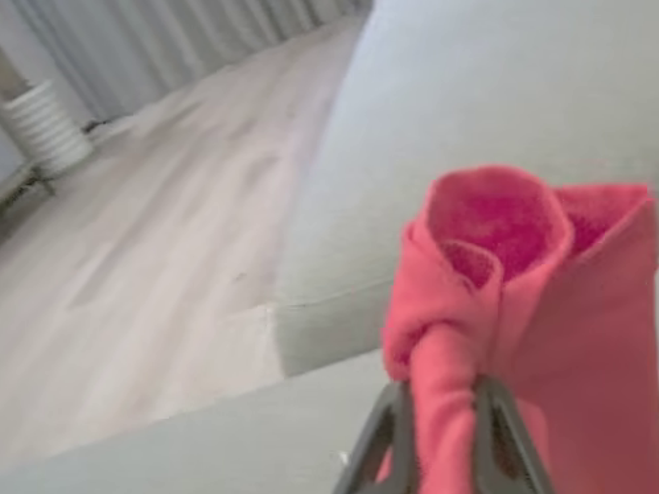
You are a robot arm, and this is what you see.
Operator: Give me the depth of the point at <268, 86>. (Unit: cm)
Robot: 290.5 cm
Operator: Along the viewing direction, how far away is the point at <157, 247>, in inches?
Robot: 74.4 in
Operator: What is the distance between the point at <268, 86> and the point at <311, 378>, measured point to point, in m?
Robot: 2.633 m
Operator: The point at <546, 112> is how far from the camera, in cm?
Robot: 52.6 cm
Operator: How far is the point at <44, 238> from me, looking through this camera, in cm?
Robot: 252.6 cm
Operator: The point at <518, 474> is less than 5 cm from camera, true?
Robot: no
